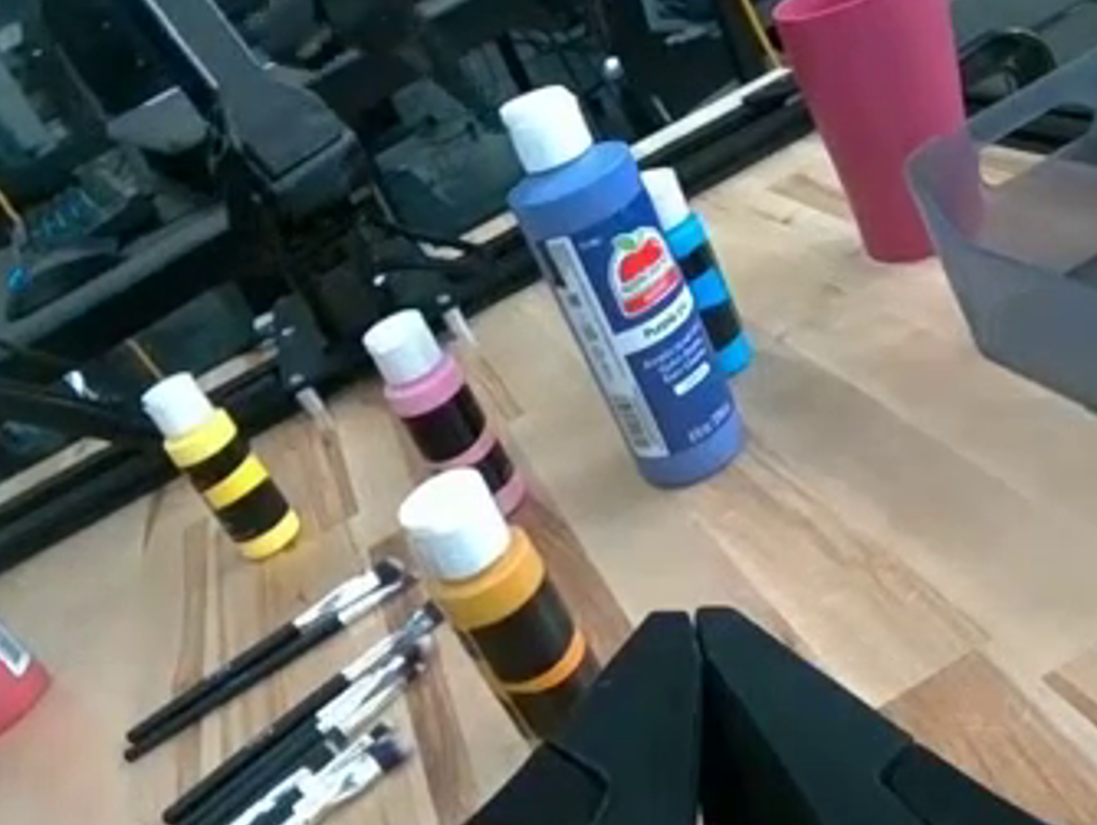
- the blue bottle @ (579, 202) size along longest axis: 0.164 m.
- object width the blue bottle @ (579, 202): 0.047 m.
- shallower of the blue bottle @ (579, 202) and the red cup: The blue bottle.
